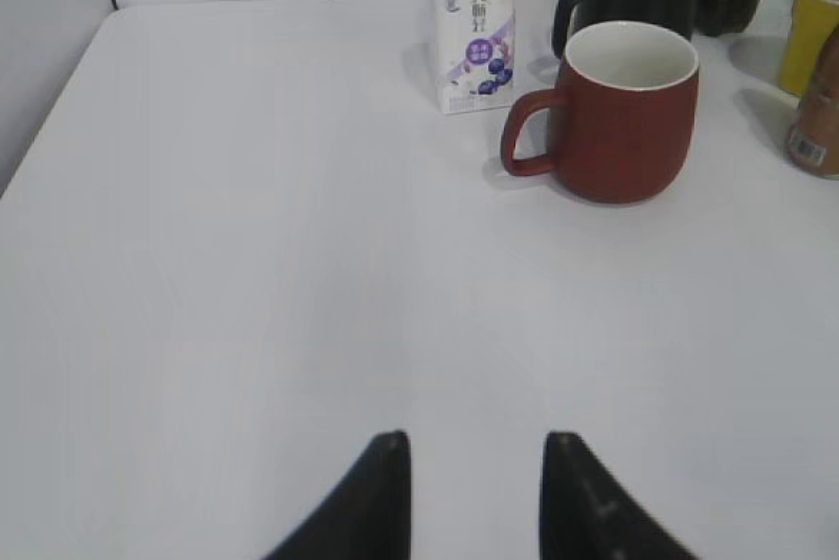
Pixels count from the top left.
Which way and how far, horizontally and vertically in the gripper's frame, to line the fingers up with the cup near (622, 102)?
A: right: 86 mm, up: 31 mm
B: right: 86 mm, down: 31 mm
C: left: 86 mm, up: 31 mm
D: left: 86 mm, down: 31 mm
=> A
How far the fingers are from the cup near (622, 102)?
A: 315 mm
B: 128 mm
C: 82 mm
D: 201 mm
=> A
